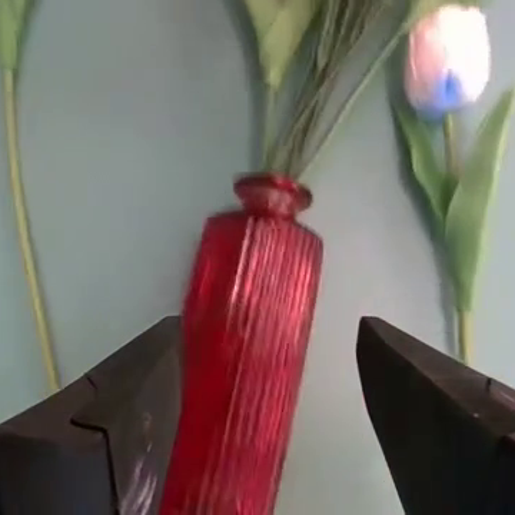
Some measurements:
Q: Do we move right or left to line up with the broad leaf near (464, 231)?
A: Right
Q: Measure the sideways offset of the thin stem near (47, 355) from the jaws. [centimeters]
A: 9.7 centimeters left
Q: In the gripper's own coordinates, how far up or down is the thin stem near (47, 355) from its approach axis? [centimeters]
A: 6.4 centimeters down
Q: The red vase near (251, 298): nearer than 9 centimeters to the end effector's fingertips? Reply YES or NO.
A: YES
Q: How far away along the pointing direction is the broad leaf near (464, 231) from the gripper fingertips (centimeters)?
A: About 10.6 centimeters
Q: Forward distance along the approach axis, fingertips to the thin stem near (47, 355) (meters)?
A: About 0.092 meters
